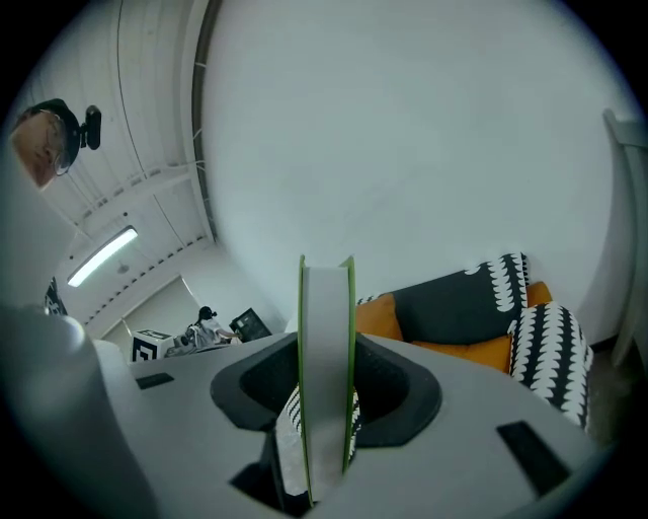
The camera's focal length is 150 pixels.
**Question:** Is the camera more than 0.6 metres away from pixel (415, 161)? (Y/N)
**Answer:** N

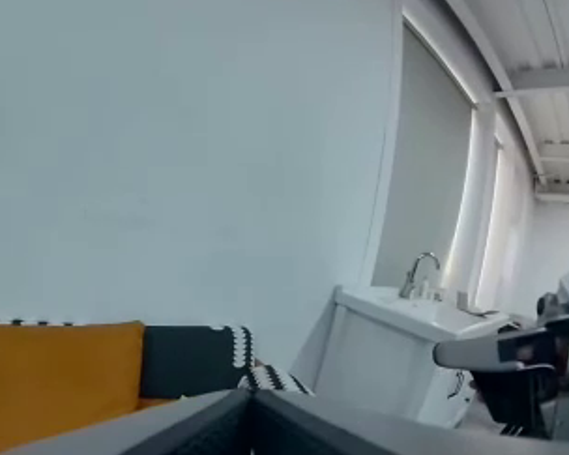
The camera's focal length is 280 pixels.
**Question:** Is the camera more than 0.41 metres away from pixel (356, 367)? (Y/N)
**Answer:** Y

